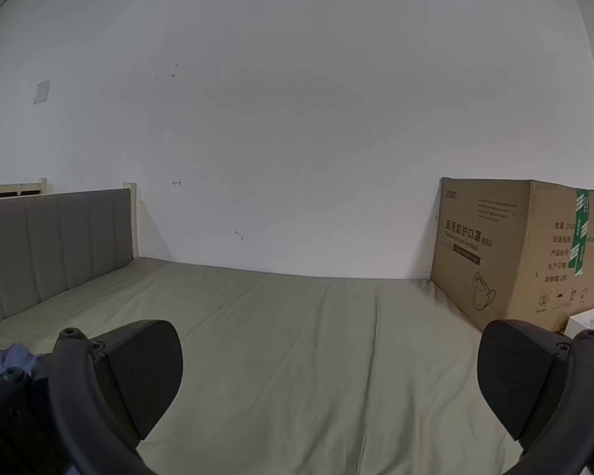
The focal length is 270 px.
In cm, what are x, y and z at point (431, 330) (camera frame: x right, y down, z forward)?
(40.7, 30.4, 73.1)

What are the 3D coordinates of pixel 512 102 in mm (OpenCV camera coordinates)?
(1086, -651, 916)

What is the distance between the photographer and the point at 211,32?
101.7cm

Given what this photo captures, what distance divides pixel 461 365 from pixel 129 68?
191.2 cm

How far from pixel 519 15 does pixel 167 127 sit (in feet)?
6.770

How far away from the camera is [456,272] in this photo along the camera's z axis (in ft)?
3.058

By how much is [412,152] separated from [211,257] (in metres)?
1.061

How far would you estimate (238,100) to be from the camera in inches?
42.85

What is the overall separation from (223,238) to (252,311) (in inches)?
19.03

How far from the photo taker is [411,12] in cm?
88.9

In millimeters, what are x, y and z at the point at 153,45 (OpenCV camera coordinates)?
(-816, -986, 1050)

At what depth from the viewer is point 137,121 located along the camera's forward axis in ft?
3.766

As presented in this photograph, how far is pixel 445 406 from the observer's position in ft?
1.413

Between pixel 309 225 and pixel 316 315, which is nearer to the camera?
pixel 316 315

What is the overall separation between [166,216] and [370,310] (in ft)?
3.380

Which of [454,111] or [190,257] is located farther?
[190,257]

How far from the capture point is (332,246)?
1196 millimetres

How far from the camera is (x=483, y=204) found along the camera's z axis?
75.1 centimetres

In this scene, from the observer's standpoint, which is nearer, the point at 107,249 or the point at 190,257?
the point at 107,249

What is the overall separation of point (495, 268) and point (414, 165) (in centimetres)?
60.2

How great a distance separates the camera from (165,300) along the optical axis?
0.863 meters
